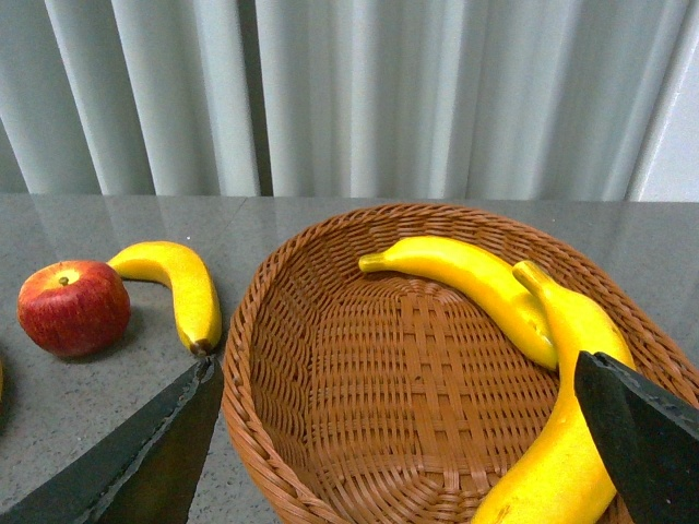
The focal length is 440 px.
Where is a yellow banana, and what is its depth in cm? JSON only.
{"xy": [170, 264], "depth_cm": 38.6}
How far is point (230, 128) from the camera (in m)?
0.59
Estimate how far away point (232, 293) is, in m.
0.41
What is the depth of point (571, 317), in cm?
26.2
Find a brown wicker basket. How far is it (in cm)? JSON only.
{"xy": [382, 403], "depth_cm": 27.5}
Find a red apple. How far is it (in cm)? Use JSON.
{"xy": [73, 306], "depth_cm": 30.1}
